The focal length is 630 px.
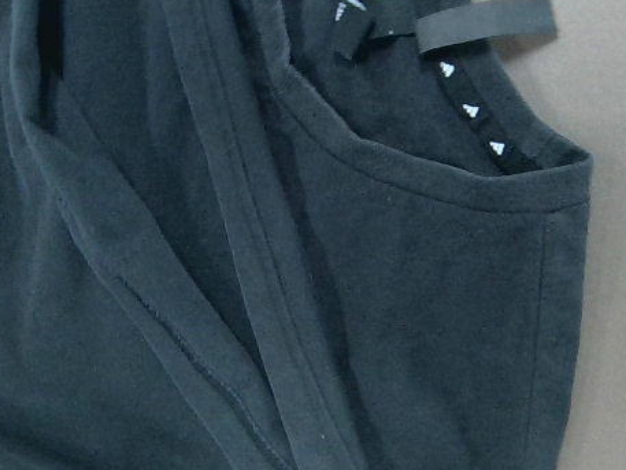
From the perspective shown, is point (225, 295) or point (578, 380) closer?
point (578, 380)

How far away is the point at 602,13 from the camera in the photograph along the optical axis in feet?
0.81

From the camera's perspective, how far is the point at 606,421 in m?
0.24

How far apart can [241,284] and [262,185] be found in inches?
1.82

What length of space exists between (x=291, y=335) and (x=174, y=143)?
11.0cm

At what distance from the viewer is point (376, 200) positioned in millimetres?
273

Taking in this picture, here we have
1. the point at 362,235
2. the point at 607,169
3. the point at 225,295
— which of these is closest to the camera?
the point at 607,169

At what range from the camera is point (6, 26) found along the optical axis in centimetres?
34.4

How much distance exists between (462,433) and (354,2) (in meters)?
0.19

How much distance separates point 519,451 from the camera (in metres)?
0.25

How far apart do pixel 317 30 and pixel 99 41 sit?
11.8cm

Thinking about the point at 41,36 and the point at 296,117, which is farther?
the point at 41,36

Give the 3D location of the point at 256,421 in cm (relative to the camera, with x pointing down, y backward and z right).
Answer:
(8.3, -28.3, -2.5)

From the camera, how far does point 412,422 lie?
0.864 feet

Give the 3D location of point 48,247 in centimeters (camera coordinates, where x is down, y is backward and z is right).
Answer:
(0.6, -32.5, -13.7)

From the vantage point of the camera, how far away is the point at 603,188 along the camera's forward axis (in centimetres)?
24.6

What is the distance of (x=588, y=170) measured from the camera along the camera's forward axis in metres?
0.24

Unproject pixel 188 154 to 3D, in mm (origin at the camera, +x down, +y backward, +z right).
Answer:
(-39, -305, -60)

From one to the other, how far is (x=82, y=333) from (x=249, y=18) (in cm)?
17.5

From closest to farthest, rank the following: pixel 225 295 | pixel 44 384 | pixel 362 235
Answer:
pixel 362 235 → pixel 225 295 → pixel 44 384

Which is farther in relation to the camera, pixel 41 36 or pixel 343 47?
pixel 41 36

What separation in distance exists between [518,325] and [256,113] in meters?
0.15

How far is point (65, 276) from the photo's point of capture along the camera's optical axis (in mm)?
321
